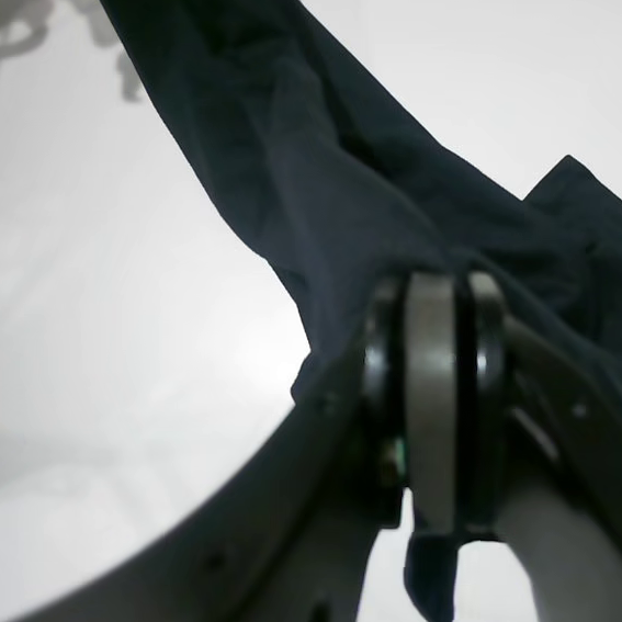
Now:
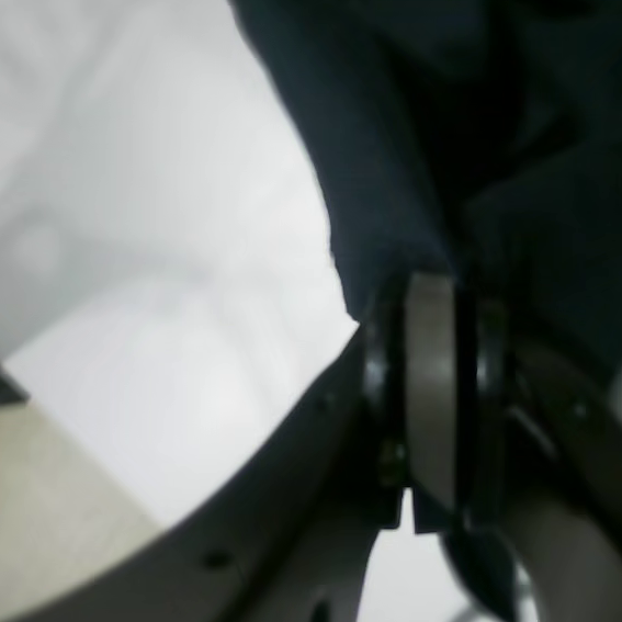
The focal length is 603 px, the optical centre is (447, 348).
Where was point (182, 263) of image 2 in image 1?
[88, 451]
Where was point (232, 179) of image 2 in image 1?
[134, 381]
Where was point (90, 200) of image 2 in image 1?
[8, 402]
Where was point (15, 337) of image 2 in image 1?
out of view
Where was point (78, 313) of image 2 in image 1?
out of view
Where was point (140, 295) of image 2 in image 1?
[48, 480]
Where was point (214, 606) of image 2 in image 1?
on the gripper
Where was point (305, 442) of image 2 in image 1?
on the gripper
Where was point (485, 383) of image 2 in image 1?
on the gripper
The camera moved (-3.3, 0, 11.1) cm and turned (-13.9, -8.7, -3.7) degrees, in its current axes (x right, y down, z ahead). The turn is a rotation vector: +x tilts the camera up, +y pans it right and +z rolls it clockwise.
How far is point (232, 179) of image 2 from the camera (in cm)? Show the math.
Same point in image 1: (134, 381)
Lens distortion: small
With the camera's turn undone = (134, 381) rotated by (13.9, 8.7, 3.7) degrees = (241, 219)
Parallax in y = 219 - 179 = 40 px
Pixels from centre = 219 - 348 = -129 px
Depth = (focal length · move down - pixels from centre · move ahead) / parallax = (603 · 0 - (-129) · 11.1) / 40 = (0 - (-1431.9)) / 40 = 1431.9 / 40 = 35.8 cm
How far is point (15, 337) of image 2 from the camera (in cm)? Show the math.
Same point in image 1: out of view, so can't triangulate
Depth ≈ 39.3 cm
